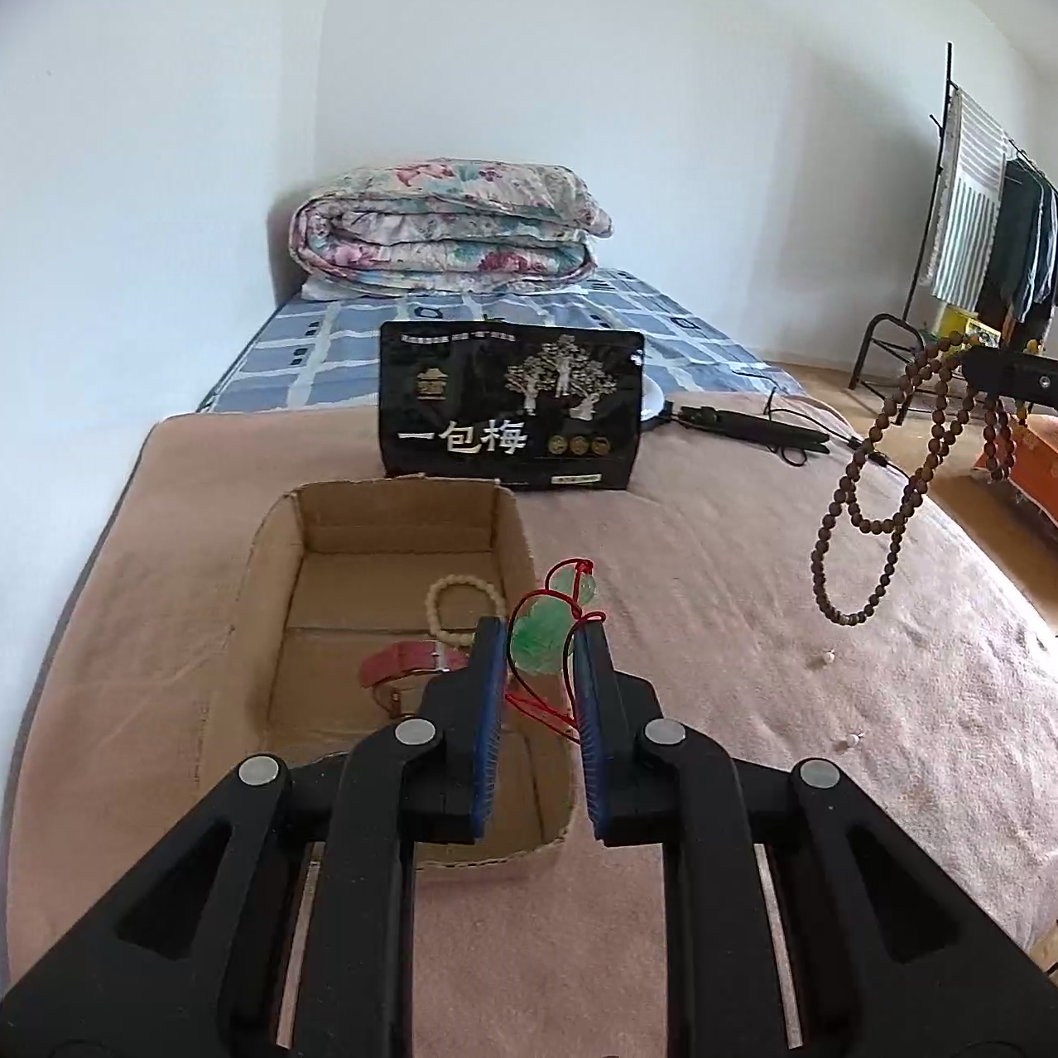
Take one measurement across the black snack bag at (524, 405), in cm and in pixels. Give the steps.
Actual size: about 23.3 cm
Edge pixels: (379, 394), (639, 415)
Size in the image = sqrt((639 - 379)^2 + (415 - 394)^2) = 261 px
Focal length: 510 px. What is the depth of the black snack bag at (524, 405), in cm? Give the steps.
Distance from the camera = focal length * actual size / size in the image = 510 * 23.3 / 261 = 45.5 cm
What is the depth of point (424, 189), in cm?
92.2
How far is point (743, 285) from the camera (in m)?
1.752
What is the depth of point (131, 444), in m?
0.424
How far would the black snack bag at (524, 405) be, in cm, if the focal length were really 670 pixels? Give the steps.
Distance from the camera = focal length * actual size / size in the image = 670 * 23.3 / 261 = 59.8 cm
